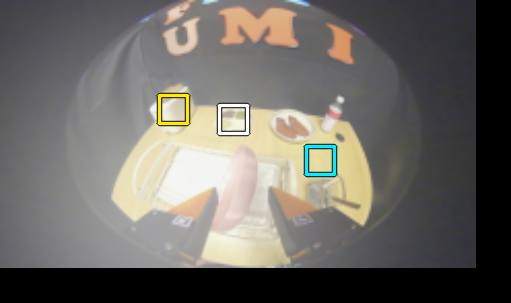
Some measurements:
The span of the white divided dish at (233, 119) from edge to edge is 15.2 centimeters.
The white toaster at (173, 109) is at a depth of 40.4 centimeters.
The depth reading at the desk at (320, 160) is 35.7 centimeters.
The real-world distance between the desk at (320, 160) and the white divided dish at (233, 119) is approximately 38.5 centimeters.
